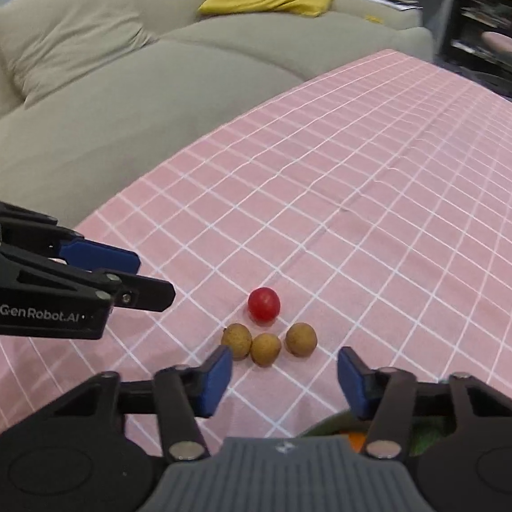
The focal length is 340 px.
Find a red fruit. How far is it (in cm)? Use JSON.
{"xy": [264, 304], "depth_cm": 27.7}
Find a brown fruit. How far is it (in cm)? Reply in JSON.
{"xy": [302, 341], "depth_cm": 26.2}
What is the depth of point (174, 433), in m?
0.06
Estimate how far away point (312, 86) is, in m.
0.56
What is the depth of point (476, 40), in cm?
166.1
